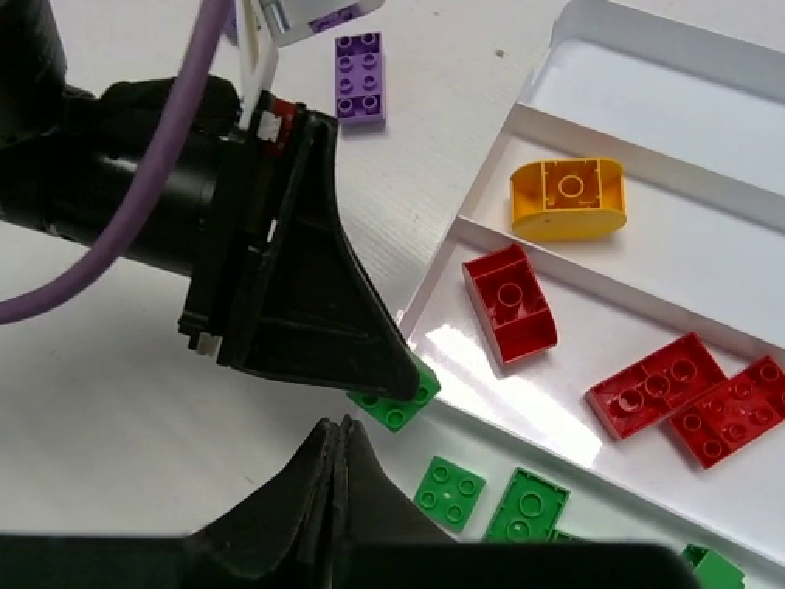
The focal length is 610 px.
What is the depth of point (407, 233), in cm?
39.2
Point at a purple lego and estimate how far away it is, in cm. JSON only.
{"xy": [360, 58], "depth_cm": 40.3}
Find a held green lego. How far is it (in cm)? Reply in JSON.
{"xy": [397, 409], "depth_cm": 28.1}
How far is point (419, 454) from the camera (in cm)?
36.1
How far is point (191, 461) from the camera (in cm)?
38.7
